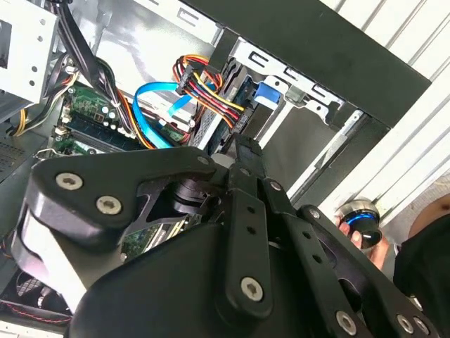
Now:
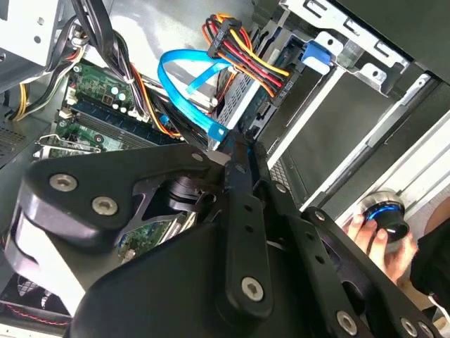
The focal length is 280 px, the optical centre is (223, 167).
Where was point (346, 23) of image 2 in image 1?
[286, 71]
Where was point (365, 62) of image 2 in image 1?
[309, 99]
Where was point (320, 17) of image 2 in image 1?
[264, 66]
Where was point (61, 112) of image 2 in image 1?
[57, 129]
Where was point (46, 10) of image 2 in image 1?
[38, 61]
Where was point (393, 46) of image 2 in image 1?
[327, 90]
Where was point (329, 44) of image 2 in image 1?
[276, 85]
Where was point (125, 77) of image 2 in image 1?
[112, 101]
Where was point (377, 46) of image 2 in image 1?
[314, 88]
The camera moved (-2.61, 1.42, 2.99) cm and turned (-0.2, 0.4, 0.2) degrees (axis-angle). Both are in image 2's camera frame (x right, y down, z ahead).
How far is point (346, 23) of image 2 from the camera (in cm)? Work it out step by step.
Same point in image 1: (286, 71)
Lens distortion: small
Corrected for the turn = (286, 71) rotated by (0.2, -0.4, -0.2) degrees = (284, 70)
Disparity in x = 284 - 346 = -62 px
Pixels from centre = 284 - 223 = 61 px
Depth = (focal length * move right - pixels from centre * move ahead) / disparity = (280 * (-2.61) - 61 * 2.99) / (-62) = (-730.8 - 182.39) / (-62) = -913.19 / (-62) = 14.7 cm
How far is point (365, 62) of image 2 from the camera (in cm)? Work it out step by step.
Same point in image 1: (309, 99)
Lens distortion: small
Corrected for the turn = (309, 99) rotated by (0.2, -0.4, -0.2) degrees = (307, 98)
Disparity in x = 307 - 365 = -58 px
Pixels from centre = 307 - 223 = 84 px
Depth = (focal length * move right - pixels from centre * move ahead) / disparity = (280 * (-2.61) - 84 * 2.99) / (-58) = (-730.8 - 251.16) / (-58) = -981.96 / (-58) = 16.9 cm
